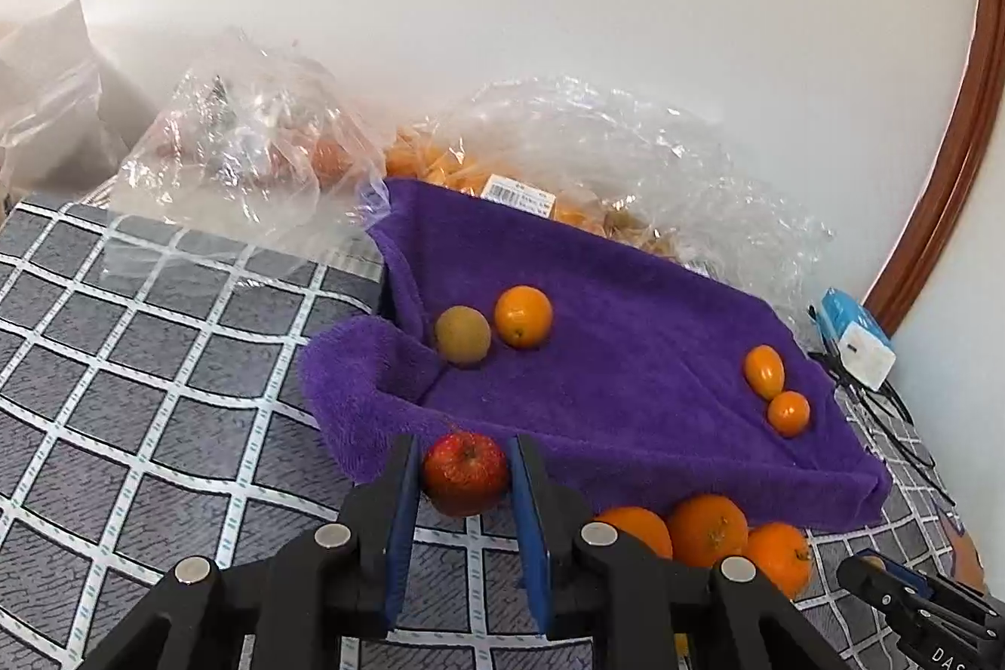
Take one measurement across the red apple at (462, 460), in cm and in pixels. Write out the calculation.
Real size ~ 2.2 cm
Opposite edges: (458, 431), (471, 516)
Size in the image = sqrt((471 - 458)**2 + (516 - 431)**2) = 86 px
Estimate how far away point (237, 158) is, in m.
0.25
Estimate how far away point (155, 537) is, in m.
0.12
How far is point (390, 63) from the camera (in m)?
0.39
